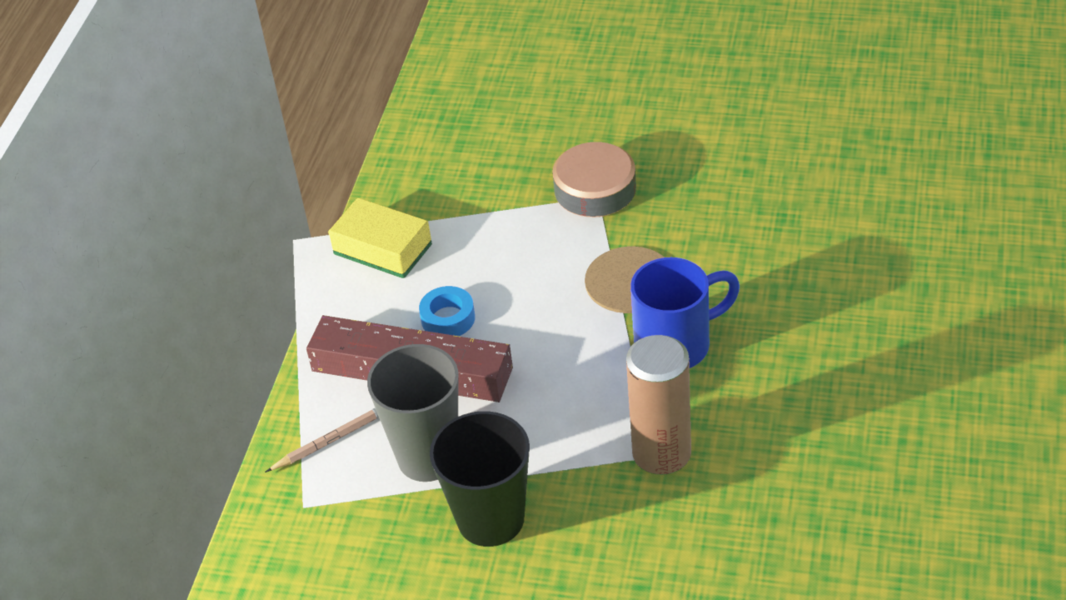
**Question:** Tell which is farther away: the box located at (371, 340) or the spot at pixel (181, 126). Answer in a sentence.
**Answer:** I think the spot at pixel (181, 126).

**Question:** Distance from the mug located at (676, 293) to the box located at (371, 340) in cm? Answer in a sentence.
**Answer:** It comes to 29 cm.

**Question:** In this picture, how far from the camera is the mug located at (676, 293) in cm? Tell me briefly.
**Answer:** Estimated at 170 cm.

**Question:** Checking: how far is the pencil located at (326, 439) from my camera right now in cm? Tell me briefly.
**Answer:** Somewhere near 164 cm.

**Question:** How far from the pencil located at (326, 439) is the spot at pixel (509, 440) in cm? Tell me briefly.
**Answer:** Approximately 20 cm.

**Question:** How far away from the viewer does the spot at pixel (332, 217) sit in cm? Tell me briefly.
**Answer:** Depth: 295 cm.

